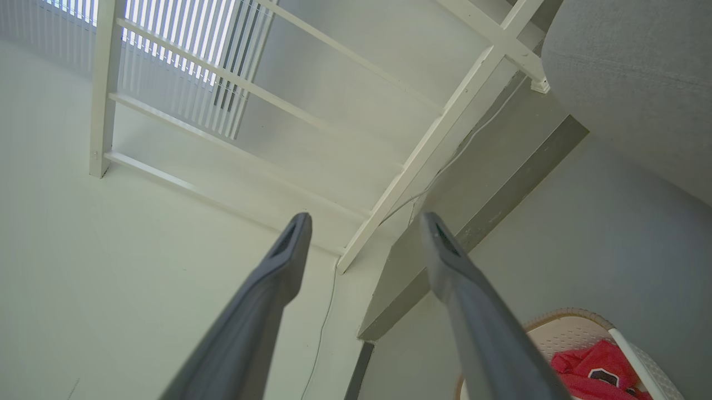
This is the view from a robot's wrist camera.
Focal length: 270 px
the spot at pixel 616,73-the spot at pixel 644,53 closer to camera: spot at pixel 644,53
the spot at pixel 60,85-the spot at pixel 637,233 closer to camera: spot at pixel 637,233
the spot at pixel 626,248-the spot at pixel 201,153 closer to camera: spot at pixel 626,248
